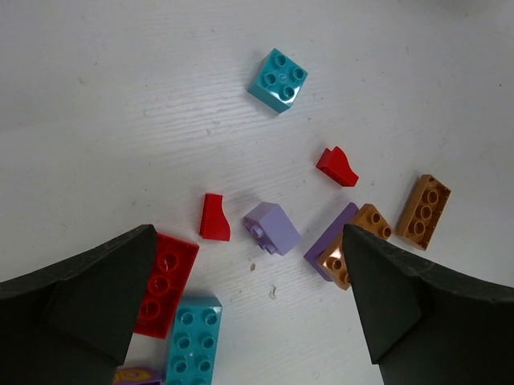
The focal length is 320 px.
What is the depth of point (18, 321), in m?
0.066
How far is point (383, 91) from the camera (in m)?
0.279
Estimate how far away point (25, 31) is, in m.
0.189
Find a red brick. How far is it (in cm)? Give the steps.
Position in the image: (171, 281)
Edges: (154, 336), (178, 239)
Apparent size = √((178 − 154)² + (336 − 239)²) = 100 px
True size ≈ 6.4 cm
Distance = focal length × true size / apparent size = 320 × 6.4 / 100 = 20.5 cm
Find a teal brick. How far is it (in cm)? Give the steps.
Position in the image: (193, 337)
Edges: (169, 337), (217, 344)
Apparent size = √((217 − 169)² + (344 − 337)²) = 49 px
True size ≈ 3.3 cm
Distance = focal length × true size / apparent size = 320 × 3.3 / 49 = 21.6 cm
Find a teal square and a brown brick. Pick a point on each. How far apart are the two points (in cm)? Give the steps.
Teal square: at (278, 79), depth ≈ 22.5 cm
Brown brick: at (423, 208), depth ≈ 28.4 cm
Difference across the image ≈ 16.6 cm
Depth difference = 28.4 − 22.5 = 5.9 cm
Distance = √(difference across the image² + depth difference²) = √(16.6² + 5.9²) = 17.6 cm
